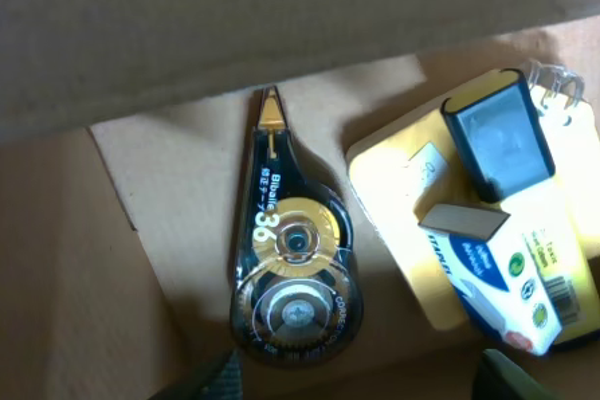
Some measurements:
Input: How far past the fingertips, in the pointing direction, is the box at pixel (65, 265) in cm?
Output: 1.9 cm
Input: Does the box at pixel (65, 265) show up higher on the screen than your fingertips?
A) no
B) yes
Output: B
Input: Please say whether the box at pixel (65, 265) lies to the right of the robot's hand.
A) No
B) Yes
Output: A
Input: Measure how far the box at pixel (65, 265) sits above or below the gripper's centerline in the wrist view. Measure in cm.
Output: up 1.5 cm
